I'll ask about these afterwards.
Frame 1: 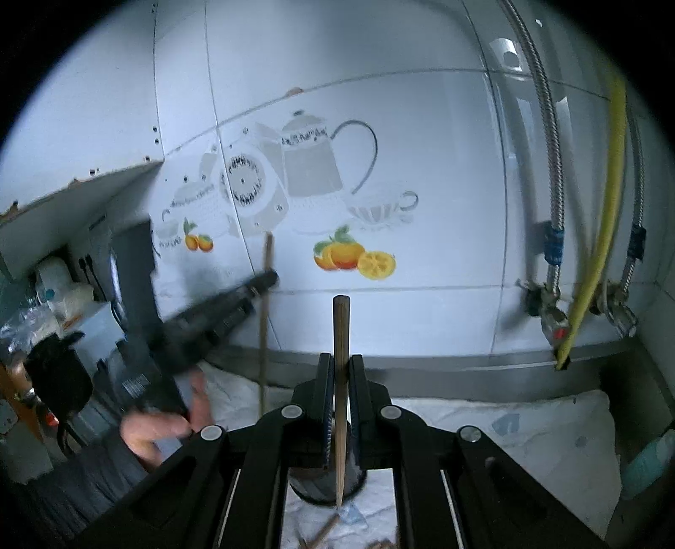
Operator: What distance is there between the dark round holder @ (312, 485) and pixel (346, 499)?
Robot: Measured point to point, the dark round holder @ (312, 485) and pixel (346, 499) are 3.4 in apart.
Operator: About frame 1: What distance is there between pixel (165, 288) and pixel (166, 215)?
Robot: Between pixel (165, 288) and pixel (166, 215), the distance is 6.4 in.
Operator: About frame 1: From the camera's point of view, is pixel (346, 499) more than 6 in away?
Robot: yes
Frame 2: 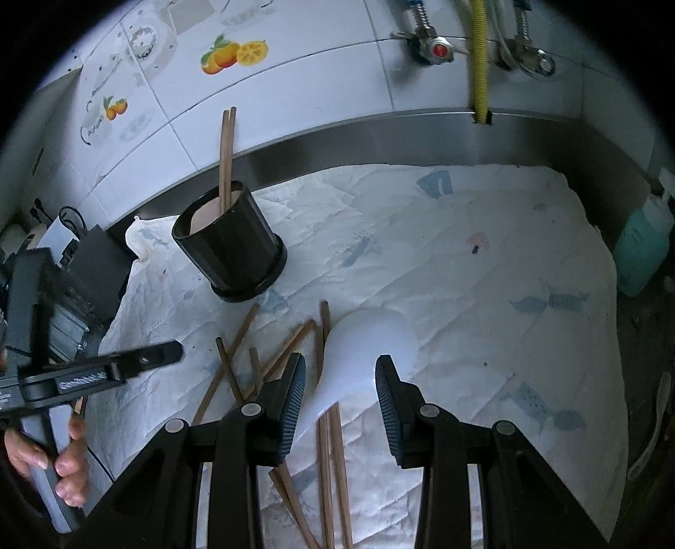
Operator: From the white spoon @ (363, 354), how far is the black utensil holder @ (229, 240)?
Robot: The 3D distance between the white spoon @ (363, 354) and the black utensil holder @ (229, 240) comes to 6.7 in.
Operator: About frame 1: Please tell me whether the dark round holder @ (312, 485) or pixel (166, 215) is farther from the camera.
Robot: Of the pair the dark round holder @ (312, 485) and pixel (166, 215), the one farther out is pixel (166, 215).
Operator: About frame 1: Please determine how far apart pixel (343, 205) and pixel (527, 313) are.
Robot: In the real scene, pixel (343, 205) and pixel (527, 313) are separated by 10.8 in, point to point.
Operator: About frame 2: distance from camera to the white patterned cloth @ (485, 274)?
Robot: Seen from the camera, the white patterned cloth @ (485, 274) lies at a depth of 9.1 in.
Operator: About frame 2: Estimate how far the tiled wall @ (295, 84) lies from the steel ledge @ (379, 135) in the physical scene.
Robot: The real-world distance between the steel ledge @ (379, 135) and the tiled wall @ (295, 84) is approximately 5.4 in.
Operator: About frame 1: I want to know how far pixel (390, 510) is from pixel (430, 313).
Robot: The actual distance between pixel (390, 510) and pixel (430, 313) is close to 10.7 in.
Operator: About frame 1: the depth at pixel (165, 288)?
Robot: From the lens, pixel (165, 288) is about 17.4 in away.
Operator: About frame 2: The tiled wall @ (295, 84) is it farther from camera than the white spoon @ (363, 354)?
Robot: yes
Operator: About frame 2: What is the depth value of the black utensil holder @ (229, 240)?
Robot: The black utensil holder @ (229, 240) lies at roughly 9.6 in from the camera.
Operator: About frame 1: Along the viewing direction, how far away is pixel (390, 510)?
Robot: The range from the camera to pixel (390, 510) is 9.5 in.
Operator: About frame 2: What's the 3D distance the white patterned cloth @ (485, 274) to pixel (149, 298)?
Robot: The Euclidean distance from the white patterned cloth @ (485, 274) to pixel (149, 298) measures 20.0 in.
